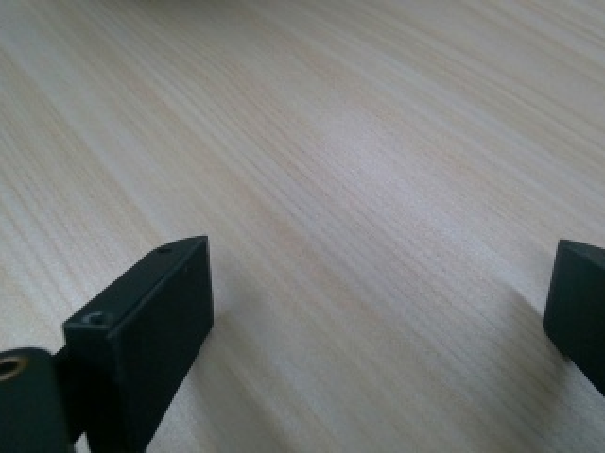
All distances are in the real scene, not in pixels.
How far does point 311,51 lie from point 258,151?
49mm

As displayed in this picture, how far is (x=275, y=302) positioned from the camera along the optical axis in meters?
0.106

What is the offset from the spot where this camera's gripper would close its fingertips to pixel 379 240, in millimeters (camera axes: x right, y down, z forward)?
(3, -3, 1)

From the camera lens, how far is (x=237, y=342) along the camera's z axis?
0.334 feet

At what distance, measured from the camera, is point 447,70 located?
14.2cm

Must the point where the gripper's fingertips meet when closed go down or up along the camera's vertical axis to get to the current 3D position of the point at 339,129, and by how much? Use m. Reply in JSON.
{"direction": "up", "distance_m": 0.038}

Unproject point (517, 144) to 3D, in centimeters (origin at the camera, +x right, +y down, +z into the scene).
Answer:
(6.8, -2.6, 12.5)

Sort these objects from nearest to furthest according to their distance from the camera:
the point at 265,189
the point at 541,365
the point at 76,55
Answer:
the point at 541,365, the point at 265,189, the point at 76,55

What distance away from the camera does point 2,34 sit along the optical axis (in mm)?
164

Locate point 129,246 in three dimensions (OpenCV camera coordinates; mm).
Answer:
(-47, 5, 117)

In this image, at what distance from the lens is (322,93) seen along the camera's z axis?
0.140m

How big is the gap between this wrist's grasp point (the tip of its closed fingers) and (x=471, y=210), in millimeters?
32

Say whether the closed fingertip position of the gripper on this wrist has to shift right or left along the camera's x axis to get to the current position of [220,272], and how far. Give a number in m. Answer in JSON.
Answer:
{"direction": "left", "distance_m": 0.040}

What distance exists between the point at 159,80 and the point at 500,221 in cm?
12.2

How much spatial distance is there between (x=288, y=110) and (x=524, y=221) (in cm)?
8.1

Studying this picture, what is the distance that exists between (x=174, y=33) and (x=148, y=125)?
0.047 metres

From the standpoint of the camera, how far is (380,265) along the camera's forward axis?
0.356 feet

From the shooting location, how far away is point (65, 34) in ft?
0.532

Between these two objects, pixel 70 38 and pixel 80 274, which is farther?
pixel 70 38

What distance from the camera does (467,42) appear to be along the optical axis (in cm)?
14.9

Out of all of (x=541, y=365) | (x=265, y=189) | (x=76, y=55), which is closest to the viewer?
(x=541, y=365)

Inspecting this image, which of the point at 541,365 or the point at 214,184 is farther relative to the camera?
the point at 214,184

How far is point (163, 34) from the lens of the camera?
0.159 m

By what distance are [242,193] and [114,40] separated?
8.8 centimetres

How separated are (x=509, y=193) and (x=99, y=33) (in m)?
0.158

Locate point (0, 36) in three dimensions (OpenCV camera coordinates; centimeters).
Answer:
(-11.2, -7.1, 16.3)
